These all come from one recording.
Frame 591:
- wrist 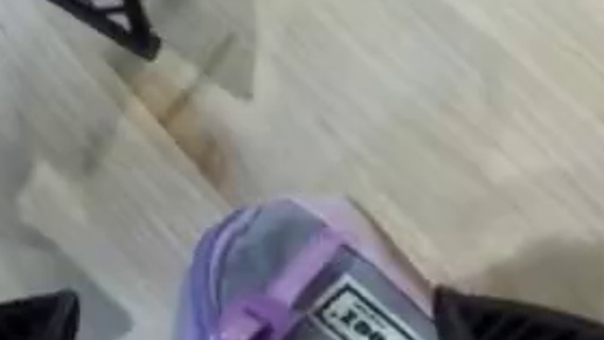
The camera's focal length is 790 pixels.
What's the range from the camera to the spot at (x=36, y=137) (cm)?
approx. 33.0 centimetres
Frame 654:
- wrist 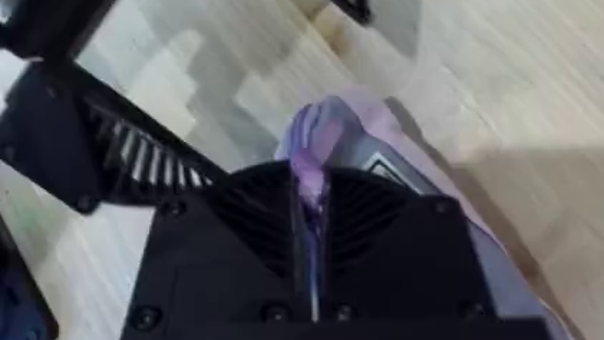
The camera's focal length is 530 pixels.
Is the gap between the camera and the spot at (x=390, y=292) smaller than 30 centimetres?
yes
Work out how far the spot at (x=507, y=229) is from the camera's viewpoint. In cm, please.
approx. 29.3 centimetres
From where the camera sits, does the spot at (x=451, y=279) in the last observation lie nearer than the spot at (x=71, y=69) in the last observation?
yes
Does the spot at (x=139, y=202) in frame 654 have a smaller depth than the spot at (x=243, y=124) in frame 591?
yes
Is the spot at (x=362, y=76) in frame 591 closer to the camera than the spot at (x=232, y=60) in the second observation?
yes
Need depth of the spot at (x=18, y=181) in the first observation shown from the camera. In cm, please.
approx. 32.9 centimetres
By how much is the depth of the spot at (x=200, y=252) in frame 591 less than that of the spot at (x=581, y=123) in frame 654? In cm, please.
4.7 centimetres
